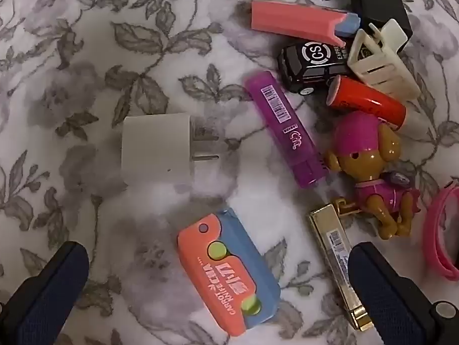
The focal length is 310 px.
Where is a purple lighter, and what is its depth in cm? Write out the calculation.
Location: (285, 128)
Opposite edges: (256, 73), (316, 183)
Apparent span = √((316 - 256)² + (183 - 73)²) = 125 px
Actual span ≈ 8.1 cm
Depth = focal length × actual span / apparent span = 310 × 8.1 / 125 = 20.1 cm
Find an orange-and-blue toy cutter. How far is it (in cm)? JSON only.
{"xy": [228, 275], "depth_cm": 16.0}
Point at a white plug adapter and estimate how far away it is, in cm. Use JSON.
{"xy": [157, 149], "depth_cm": 17.6}
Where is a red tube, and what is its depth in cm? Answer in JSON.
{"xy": [365, 104], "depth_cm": 17.3}
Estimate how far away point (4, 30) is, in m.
0.255
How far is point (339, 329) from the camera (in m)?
0.161
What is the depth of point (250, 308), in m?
0.154
